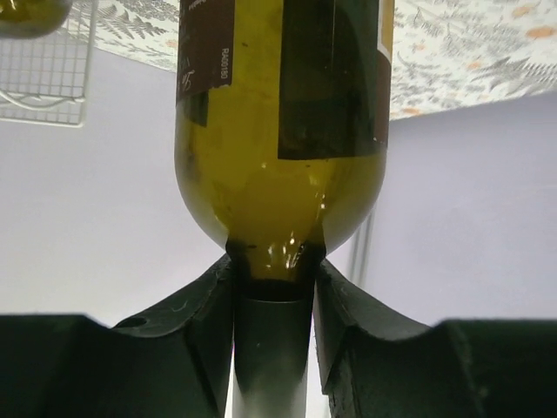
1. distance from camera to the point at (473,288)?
around 56.7 centimetres
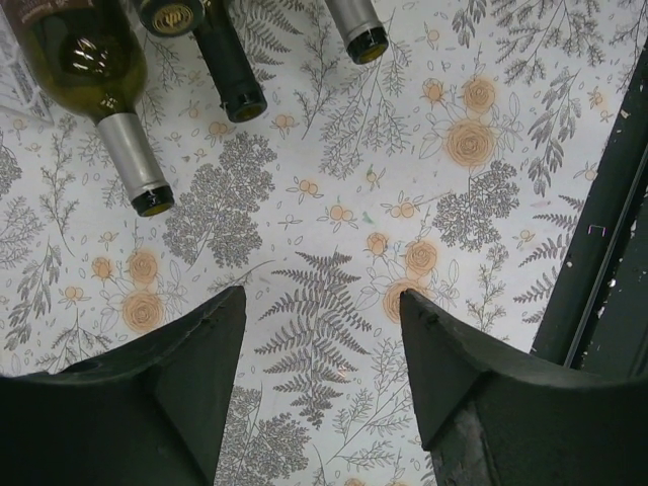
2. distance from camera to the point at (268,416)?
around 35.4 centimetres
